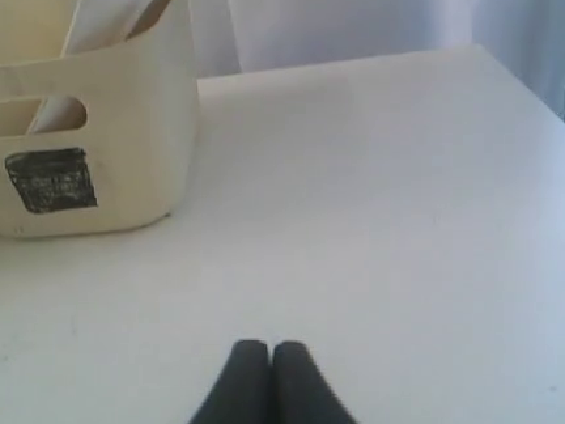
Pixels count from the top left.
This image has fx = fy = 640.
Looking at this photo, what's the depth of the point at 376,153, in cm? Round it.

55 cm.

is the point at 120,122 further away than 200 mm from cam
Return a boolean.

True

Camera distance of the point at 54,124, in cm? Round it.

41 cm.

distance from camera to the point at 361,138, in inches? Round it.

23 in.

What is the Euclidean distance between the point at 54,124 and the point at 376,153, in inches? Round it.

11 in.

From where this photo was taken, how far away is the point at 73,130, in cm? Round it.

41 cm.

